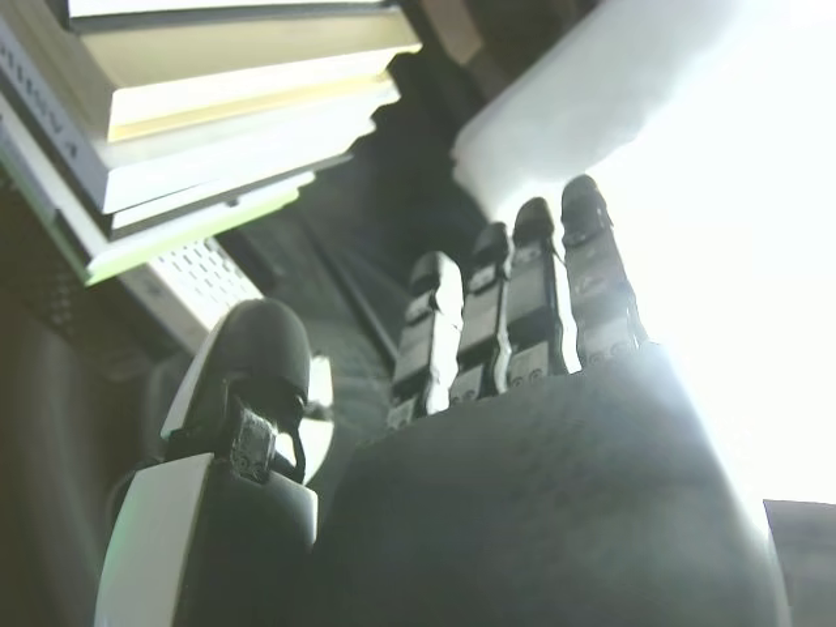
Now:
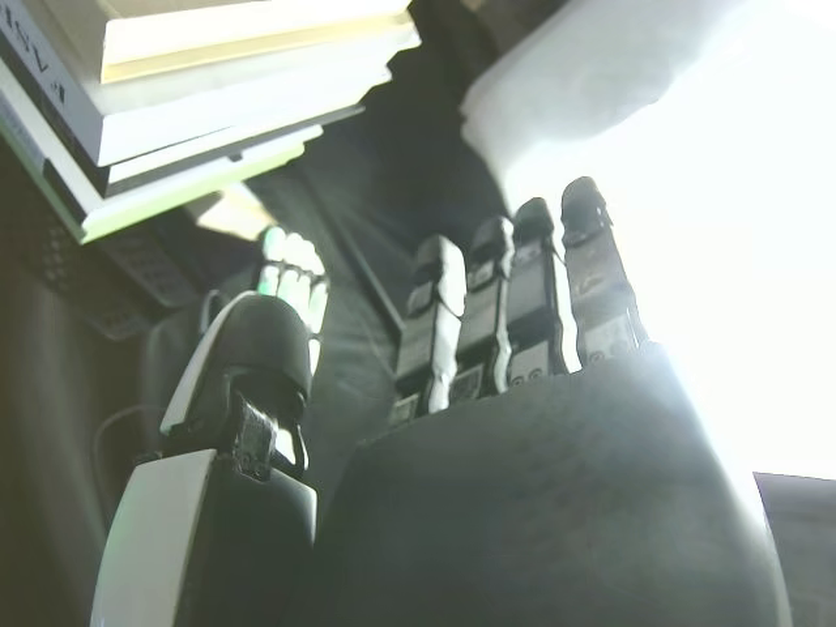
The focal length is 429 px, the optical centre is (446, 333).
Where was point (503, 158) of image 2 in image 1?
[493, 196]
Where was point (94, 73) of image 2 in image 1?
[102, 133]
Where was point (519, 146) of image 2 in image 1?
[507, 186]
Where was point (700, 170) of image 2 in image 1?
[680, 201]
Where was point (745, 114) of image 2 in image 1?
[717, 147]
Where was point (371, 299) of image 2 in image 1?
[369, 335]
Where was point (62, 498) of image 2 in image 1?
[60, 542]
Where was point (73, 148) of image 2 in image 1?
[82, 198]
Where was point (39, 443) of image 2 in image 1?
[40, 486]
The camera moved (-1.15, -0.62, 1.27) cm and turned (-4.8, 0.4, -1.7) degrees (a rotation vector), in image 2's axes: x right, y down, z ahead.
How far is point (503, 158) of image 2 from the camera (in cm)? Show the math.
Match in image 1: (493, 196)
Lens distortion: small
With the camera's turn undone = (493, 196) rotated by (4.8, -0.4, 1.7) degrees = (496, 157)
Shift in x = 496 − 503 = -7 px, too small to triangulate
Depth by eye ≈ 77.4 cm
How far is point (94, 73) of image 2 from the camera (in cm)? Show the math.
Match in image 1: (102, 133)
Lens distortion: too large to triangulate
Depth by eye ≈ 14.0 cm
